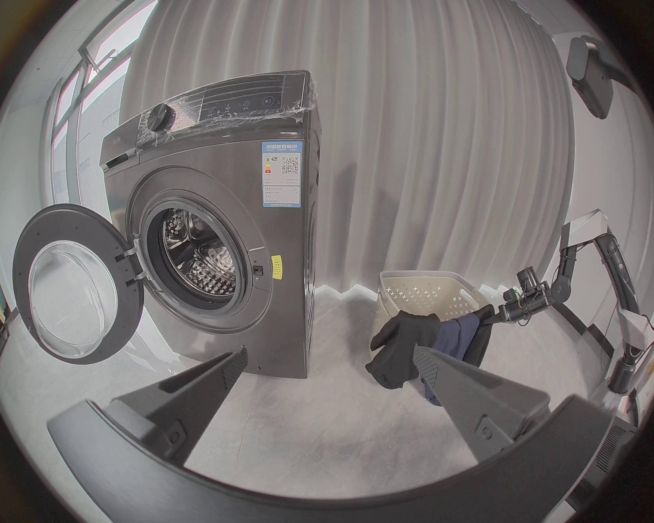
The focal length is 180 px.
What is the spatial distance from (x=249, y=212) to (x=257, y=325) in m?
0.283

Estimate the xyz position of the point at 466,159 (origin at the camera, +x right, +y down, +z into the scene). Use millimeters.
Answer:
(710, -518, 673)

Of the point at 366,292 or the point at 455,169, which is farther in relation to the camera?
the point at 366,292

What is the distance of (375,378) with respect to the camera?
0.470 meters

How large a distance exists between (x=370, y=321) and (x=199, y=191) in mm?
861

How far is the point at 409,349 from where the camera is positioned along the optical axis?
0.400 metres

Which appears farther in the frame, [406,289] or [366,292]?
[366,292]

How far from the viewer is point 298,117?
217 mm

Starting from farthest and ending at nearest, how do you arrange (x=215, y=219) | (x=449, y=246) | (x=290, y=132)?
(x=449, y=246), (x=215, y=219), (x=290, y=132)

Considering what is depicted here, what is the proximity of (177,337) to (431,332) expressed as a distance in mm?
811

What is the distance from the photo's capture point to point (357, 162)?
694mm

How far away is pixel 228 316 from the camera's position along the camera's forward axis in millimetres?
422

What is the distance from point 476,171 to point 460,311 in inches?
28.27

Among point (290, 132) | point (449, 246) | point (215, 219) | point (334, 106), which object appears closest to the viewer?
point (290, 132)

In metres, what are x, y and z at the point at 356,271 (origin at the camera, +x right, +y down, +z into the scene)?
(0.179, 0.065, 1.039)

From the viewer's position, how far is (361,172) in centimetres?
72.9

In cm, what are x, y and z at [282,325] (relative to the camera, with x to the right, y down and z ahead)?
(-10.9, 16.0, 41.7)

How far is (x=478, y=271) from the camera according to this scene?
3.296 ft

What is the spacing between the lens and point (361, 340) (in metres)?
0.745

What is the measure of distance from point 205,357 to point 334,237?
2.590ft

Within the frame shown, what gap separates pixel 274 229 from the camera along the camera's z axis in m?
0.306

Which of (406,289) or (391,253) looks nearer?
(406,289)

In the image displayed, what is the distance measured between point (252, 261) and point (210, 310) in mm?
222
